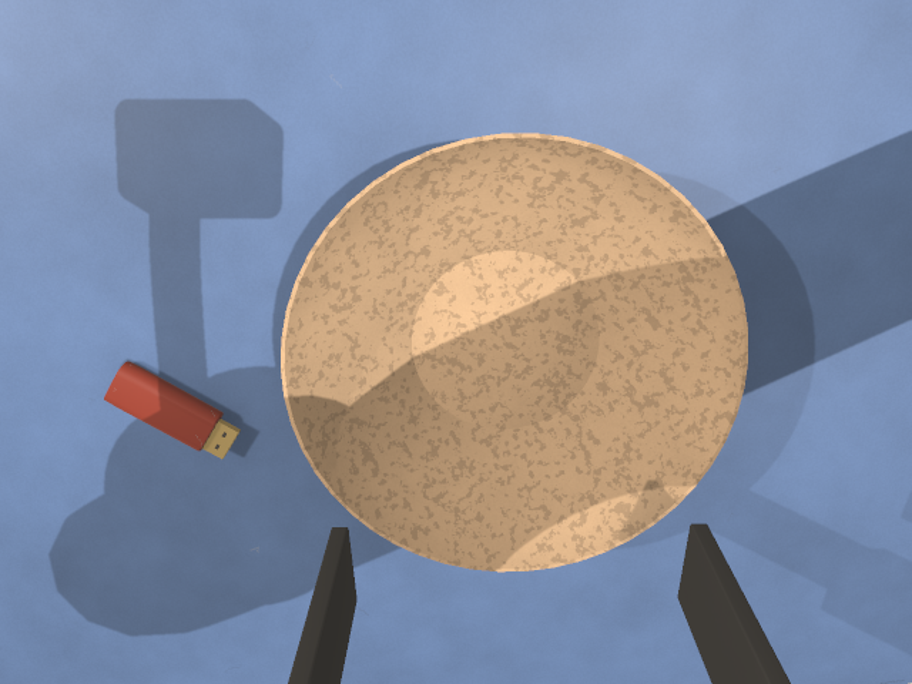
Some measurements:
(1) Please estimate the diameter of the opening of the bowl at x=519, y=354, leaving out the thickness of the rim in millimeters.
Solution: 148 mm.
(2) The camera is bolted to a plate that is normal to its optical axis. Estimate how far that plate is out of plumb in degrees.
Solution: 72 degrees.
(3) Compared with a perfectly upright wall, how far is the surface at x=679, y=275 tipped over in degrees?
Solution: 46 degrees.
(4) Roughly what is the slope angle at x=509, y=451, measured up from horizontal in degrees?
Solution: 36 degrees.
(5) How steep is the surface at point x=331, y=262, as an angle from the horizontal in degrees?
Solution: 48 degrees.
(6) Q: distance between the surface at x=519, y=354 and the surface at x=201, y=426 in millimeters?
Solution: 125 mm.
